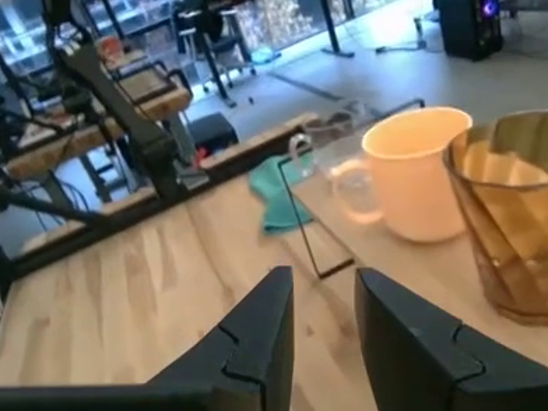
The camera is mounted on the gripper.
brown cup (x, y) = column 534, row 210
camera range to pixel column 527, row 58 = 3.3 m
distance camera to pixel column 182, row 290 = 0.7 m
